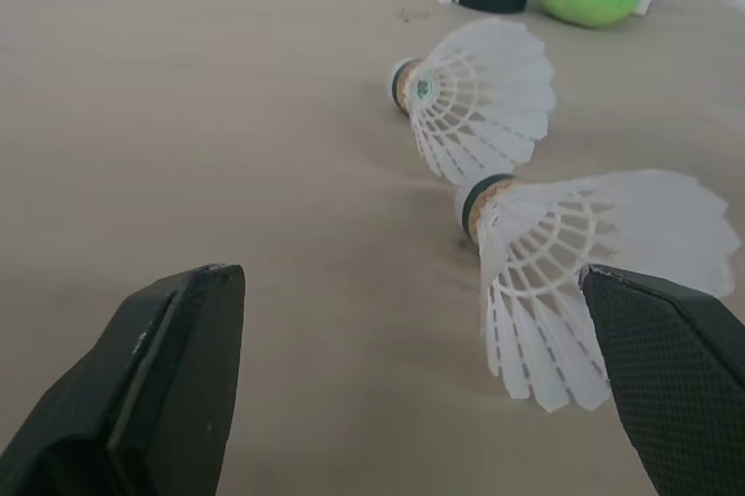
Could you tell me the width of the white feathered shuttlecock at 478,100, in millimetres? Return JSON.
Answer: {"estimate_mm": 58}
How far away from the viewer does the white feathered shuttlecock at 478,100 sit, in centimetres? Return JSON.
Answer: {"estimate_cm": 20.4}
